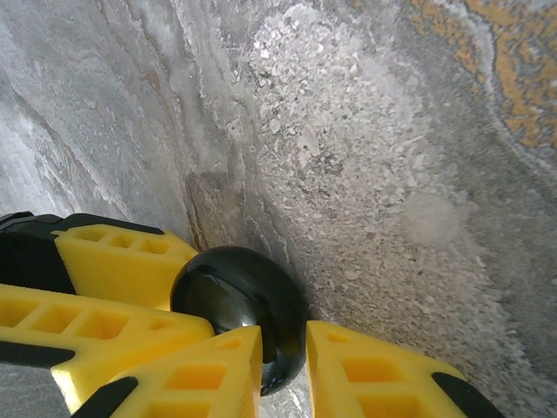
Is pixel (428, 273) less than 30 millimeters away from where the picture was taken?
(1) No
(2) Yes
1
So how far away from us is pixel (38, 131) in this picture?
(1) 264 millimeters
(2) 125 millimeters
1
Along the viewing direction, how far away is pixel (137, 82)?
(1) 208 millimeters
(2) 64 millimeters
(3) 95 millimeters
(4) 141 millimeters
4
Given pixel (234, 332) and pixel (304, 406), return the one farther from the camera.
(1) pixel (234, 332)
(2) pixel (304, 406)
2
